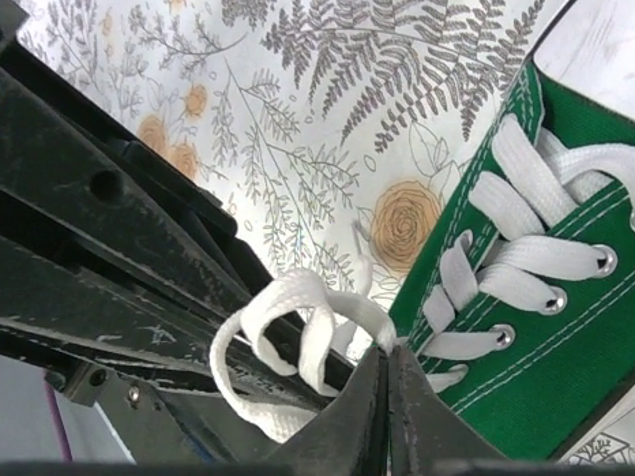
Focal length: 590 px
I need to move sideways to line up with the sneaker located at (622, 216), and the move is 0.061 meters right.
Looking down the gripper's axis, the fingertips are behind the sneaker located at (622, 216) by 0.031 meters.
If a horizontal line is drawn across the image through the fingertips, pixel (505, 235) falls above it.
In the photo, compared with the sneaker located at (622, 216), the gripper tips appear lower.
